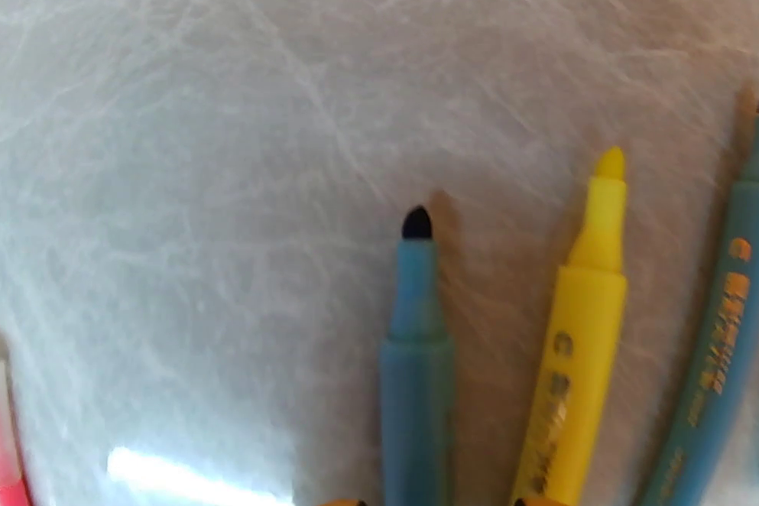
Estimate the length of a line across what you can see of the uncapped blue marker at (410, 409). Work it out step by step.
Actual size ≈ 1.4 cm
Edges: (381, 409), (452, 409)
Apparent size = 452 - 381 = 71 px
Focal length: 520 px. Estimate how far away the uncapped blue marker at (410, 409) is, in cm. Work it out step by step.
Depth = focal length × actual size / apparent size = 520 × 1.4 / 71 = 10.3 cm
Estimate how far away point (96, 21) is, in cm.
10.3
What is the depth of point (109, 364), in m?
0.10
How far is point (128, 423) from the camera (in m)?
0.10
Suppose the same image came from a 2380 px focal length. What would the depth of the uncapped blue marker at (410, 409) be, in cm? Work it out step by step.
Depth = focal length × actual size / apparent size = 2380 × 1.4 / 71 = 46.9 cm
